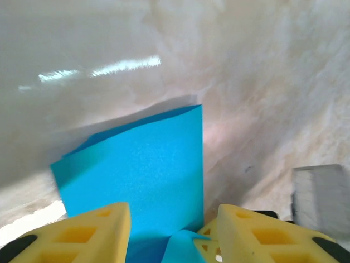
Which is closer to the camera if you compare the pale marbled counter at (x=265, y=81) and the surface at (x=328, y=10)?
the pale marbled counter at (x=265, y=81)
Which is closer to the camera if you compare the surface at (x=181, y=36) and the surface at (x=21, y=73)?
the surface at (x=21, y=73)
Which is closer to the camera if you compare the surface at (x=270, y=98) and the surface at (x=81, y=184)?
the surface at (x=81, y=184)
